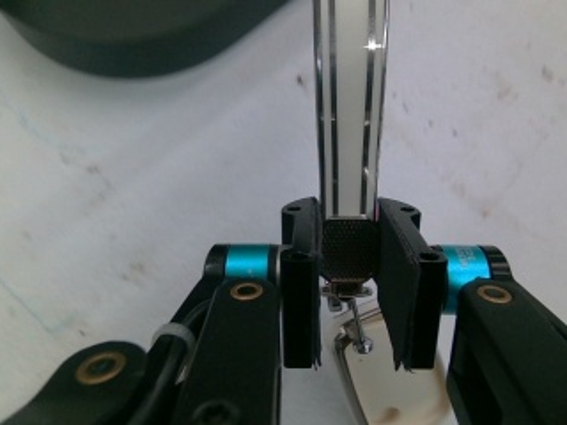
* **camera depth of pixel x=323, y=224 (millimeters):** 89
* **pixel x=553, y=270/pixel x=450, y=69 closer to camera:** pixel x=553, y=270
* **sensor-to-pixel x=548, y=301 distance (millimeters):** 179
* **depth at pixel x=367, y=362 (millimeters):** 165
* **lens-to-pixel x=240, y=158 distance (millimeters):** 195
* **measured depth of pixel x=162, y=163 (millimeters):** 193
* **d(pixel x=553, y=270, pixel x=323, y=224) (millimeters):** 159
